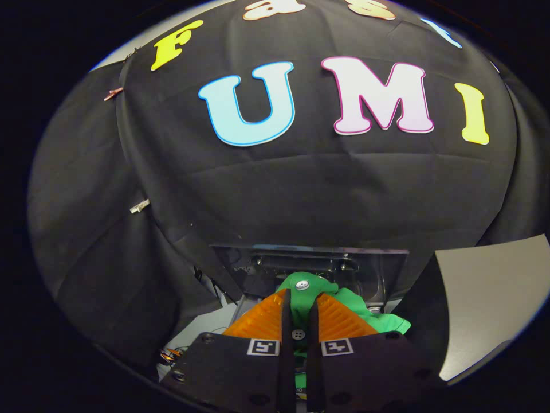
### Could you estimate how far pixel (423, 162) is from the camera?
That's 47.4 centimeters.

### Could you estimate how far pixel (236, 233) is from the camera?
That's 79.5 centimeters.

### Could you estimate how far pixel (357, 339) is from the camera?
That's 5.6 centimeters.

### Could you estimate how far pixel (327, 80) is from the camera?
That's 41.7 centimeters.

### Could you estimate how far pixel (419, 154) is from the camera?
That's 46.5 centimeters.

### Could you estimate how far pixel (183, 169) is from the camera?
That's 67.4 centimeters.

